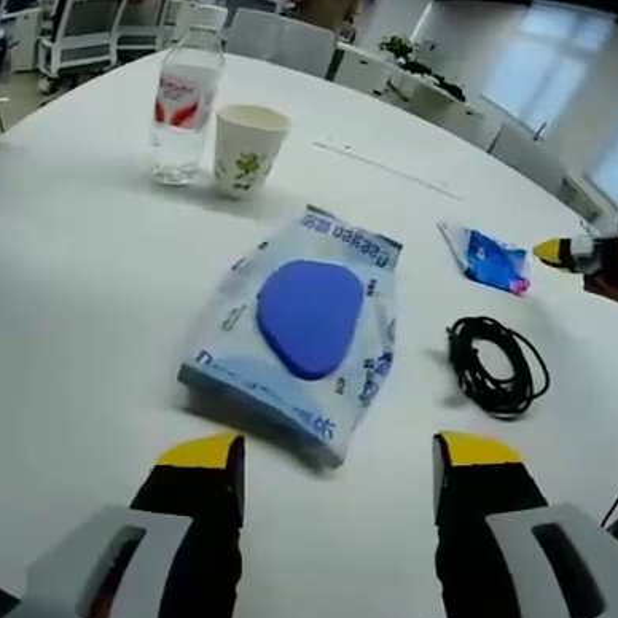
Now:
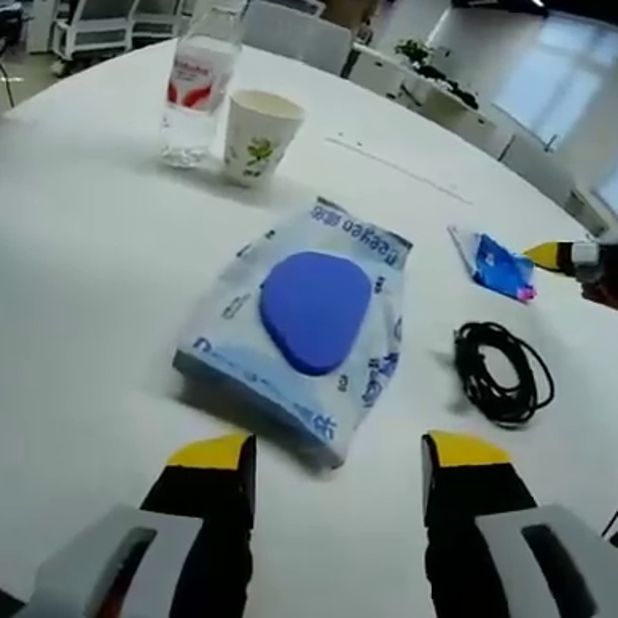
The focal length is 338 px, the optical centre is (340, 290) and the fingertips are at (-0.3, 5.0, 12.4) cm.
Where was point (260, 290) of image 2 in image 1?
[256, 301]
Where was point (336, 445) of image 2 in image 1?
[336, 444]
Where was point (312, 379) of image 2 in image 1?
[310, 384]
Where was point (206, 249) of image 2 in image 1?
[201, 263]
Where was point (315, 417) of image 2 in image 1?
[315, 419]
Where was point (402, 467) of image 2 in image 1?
[401, 465]
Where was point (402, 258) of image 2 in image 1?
[393, 260]
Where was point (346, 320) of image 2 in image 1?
[340, 325]
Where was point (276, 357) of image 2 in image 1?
[275, 364]
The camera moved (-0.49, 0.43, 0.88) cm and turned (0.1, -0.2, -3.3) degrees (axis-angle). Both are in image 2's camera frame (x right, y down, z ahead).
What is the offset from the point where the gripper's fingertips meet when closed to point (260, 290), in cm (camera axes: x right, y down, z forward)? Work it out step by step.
Match in image 1: (256, 301)
Lens distortion: small
Corrected for the turn = (256, 301) rotated by (-0.1, 0.2, 3.3) degrees = (257, 297)
Parallax in y = 297 - 290 = 7 px, too small to triangulate
Depth ≈ 21.4 cm
Right of the camera = (x - centre x) × depth / focal length = (260 - 340) × 21.4 / 338 = -5.1 cm
Down from the camera = (y - centre y) × depth / focal length = (290 - 290) × 21.4 / 338 = 0.0 cm
From the fingertips = (right, down, depth) - fingertips = (-5.1, 0.0, 21.4) - (-0.3, 5.0, 12.4) = (-4.8, -5.0, 9.0) cm
Would the fingertips close on that exact spot? no
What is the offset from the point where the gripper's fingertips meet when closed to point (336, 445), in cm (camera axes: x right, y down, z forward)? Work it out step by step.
Match in image 1: (336, 444)
Lens distortion: small
Corrected for the turn = (336, 444) rotated by (-0.1, 0.2, 3.3) degrees = (328, 444)
Parallax in x = 328 - 336 = -8 px, too small to triangulate
Depth ≈ 16.3 cm
Right of the camera ≈ -0.2 cm
Down from the camera ≈ 8.1 cm
From the fingertips = (right, down, depth) - fingertips = (-0.2, 8.1, 16.3) - (-0.3, 5.0, 12.4) = (0.1, 3.1, 3.9) cm
Would the fingertips close on that exact spot? no
